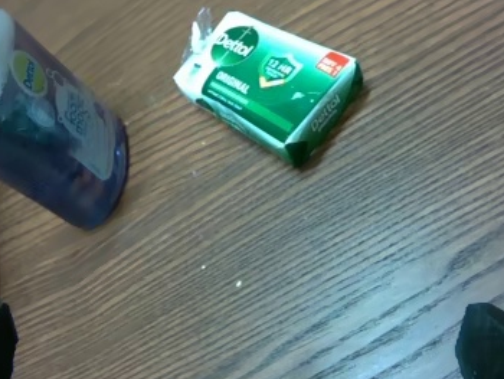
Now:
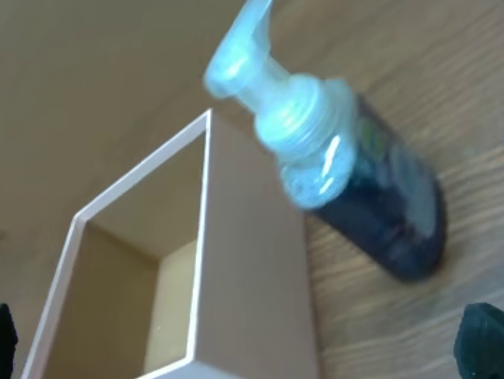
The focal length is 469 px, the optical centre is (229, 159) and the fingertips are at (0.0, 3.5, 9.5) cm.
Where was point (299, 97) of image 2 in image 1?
out of view
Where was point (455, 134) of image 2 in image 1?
[143, 82]
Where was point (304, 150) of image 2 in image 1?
out of view
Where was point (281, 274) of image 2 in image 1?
out of view
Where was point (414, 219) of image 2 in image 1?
[86, 162]
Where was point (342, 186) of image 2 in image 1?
out of view
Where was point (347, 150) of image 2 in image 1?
out of view
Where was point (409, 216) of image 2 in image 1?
[80, 158]
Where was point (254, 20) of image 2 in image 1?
out of view
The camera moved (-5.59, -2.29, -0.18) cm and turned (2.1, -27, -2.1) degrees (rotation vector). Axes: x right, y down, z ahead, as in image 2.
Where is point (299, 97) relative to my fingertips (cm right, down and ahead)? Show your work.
Match in image 1: out of view, so can't triangulate
Depth by eye ≈ 22.5 cm
Right of the camera = (x - centre x) · depth / focal length = (299 - 229) · 22.5 / 469 = 3.4 cm
Down from the camera = (y - centre y) · depth / focal length = (97 - 159) · 22.5 / 469 = -3.0 cm
From the fingertips = (right, down, depth) - fingertips = (3.4, -3.0, 22.5) - (0.0, 3.5, 9.5) = (3.4, -6.5, 13.0) cm
Between the fingers? no
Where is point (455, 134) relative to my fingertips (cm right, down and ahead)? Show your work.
Match in image 1: (143, 82)
Lens distortion: small
Without the rotation = (143, 82) rotated by (-2.1, 27, 2.1) degrees = (371, 99)
Disparity in x = 371 - 455 = -84 px
Pixels from centre = 371 - 229 = 142 px
Depth = (focal length · move right - pixels from centre · move ahead) / disparity = (469 · (-5.59) - 142 · (-0.18)) / (-84) = (-2621.71 - (-25.56)) / (-84) = -2596.15 / (-84) = 30.9 cm
Right of the camera ≈ 15.0 cm
Down from the camera ≈ -1.6 cm
From the fingertips = (right, down, depth) - fingertips = (15.0, -1.6, 30.9) - (0.0, 3.5, 9.5) = (15.0, -5.1, 21.4) cm
Between the fingers? no
